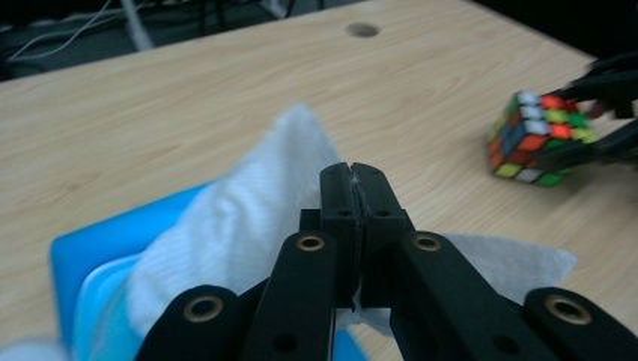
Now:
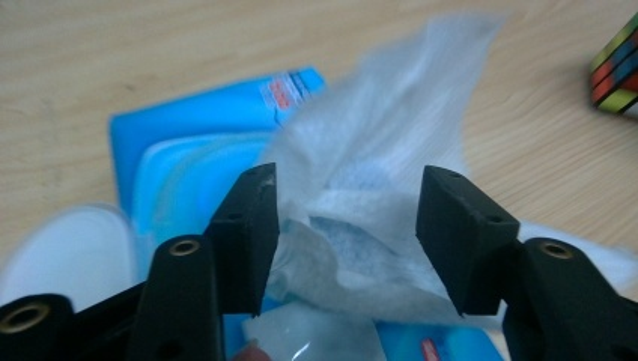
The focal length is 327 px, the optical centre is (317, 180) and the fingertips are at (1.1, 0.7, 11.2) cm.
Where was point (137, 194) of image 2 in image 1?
[77, 326]
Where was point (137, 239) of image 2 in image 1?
out of view
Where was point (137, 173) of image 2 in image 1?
[77, 304]
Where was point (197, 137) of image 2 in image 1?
[134, 256]
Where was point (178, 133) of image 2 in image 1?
[116, 253]
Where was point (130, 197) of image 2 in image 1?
[70, 330]
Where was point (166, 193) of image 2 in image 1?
[104, 321]
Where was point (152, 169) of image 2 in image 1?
[91, 296]
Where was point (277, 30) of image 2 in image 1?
[216, 120]
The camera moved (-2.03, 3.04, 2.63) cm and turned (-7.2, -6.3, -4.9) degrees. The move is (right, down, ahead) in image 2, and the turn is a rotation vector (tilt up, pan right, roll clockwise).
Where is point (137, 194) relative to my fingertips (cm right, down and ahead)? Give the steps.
In image 1: (77, 326)
Lens distortion: small
With the camera's turn undone = (77, 326) rotated by (7.2, 6.3, 4.9) degrees = (128, 254)
Disparity in y = 254 - 194 = 60 px
Pixels from centre = 254 - 180 = 74 px
Depth = (focal length * move down - pixels from centre * move ahead) / disparity = (327 * 3.04 - 74 * 2.63) / 60 = (994.08 - 194.62) / 60 = 799.46 / 60 = 13.3 cm
Right of the camera = (x - centre x) * depth / focal length = (137 - 317) * 13.3 / 327 = -7.3 cm
Down from the camera = (y - centre y) * depth / focal length = (194 - 180) * 13.3 / 327 = 0.6 cm
Offset = (right, down, depth) - fingertips = (-7.3, 0.6, 13.3) - (1.1, 0.7, 11.2) = (-8.4, -0.1, 2.1) cm
Between the fingers? no
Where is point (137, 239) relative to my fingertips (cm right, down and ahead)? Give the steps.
In image 1: out of view, so can't triangulate
Estimated depth ~ 12.5 cm
Right of the camera = (x - centre x) * depth / focal length = (137 - 317) * 12.5 / 327 = -6.9 cm
Down from the camera = (y - centre y) * depth / focal length = (239 - 180) * 12.5 / 327 = 2.3 cm
Offset = (right, down, depth) - fingertips = (-6.9, 2.3, 12.5) - (1.1, 0.7, 11.2) = (-8.0, 1.6, 1.3) cm
Between the fingers? no
